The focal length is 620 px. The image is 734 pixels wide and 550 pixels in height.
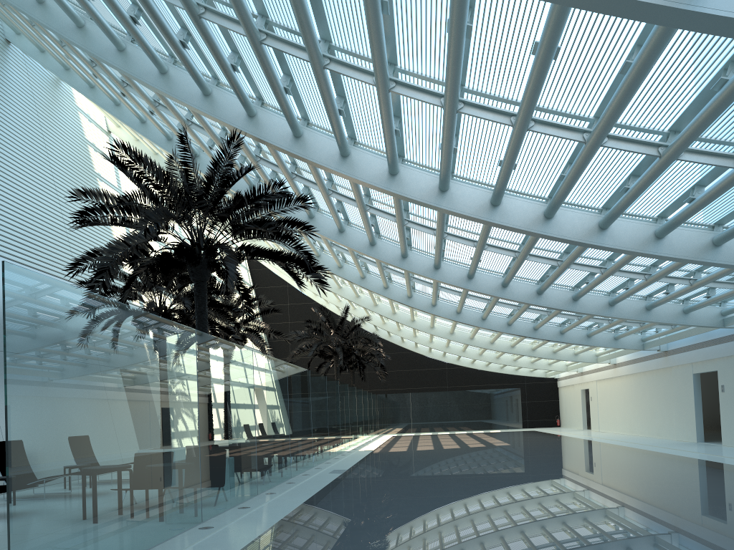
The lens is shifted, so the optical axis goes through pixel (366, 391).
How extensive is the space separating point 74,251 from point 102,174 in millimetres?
5197

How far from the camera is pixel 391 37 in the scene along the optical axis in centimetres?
772

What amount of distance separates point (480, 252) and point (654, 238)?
4257mm

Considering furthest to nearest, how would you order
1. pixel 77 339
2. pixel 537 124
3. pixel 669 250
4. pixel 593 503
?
1. pixel 669 250
2. pixel 593 503
3. pixel 537 124
4. pixel 77 339

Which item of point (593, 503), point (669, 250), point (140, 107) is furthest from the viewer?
point (140, 107)

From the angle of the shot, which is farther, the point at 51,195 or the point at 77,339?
the point at 51,195

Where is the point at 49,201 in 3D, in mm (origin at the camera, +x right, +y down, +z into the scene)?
(-9457, -5645, 18591)

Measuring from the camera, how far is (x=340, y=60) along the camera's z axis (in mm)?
8348

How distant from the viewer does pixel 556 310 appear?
62.0 feet

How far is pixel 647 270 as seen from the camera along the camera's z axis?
14254 mm

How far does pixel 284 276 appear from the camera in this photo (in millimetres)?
42521

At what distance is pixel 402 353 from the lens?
4211 centimetres

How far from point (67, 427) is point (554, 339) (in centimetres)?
1995

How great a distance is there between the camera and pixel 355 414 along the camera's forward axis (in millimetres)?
27899

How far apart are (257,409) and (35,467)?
6659 millimetres

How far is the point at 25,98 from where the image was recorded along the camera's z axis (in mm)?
18880

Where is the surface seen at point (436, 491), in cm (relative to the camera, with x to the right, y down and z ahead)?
(123, 179, 1113)

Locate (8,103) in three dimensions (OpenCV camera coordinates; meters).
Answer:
(-10.22, -8.22, 17.84)

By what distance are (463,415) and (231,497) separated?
31.6 metres

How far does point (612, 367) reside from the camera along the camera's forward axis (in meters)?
29.1

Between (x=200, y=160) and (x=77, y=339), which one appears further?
(x=200, y=160)

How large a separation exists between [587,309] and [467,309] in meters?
6.76
